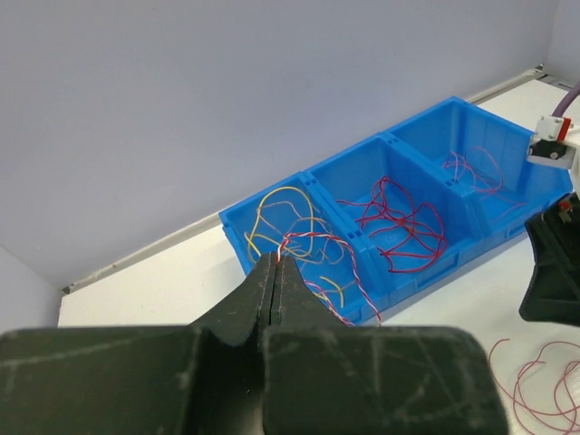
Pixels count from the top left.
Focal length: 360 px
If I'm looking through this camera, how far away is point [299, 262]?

About 586mm from the camera.

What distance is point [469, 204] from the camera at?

Roughly 457mm from the viewpoint.

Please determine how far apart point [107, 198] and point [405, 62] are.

~625mm

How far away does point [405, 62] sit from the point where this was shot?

The camera is 691mm from point [405, 62].

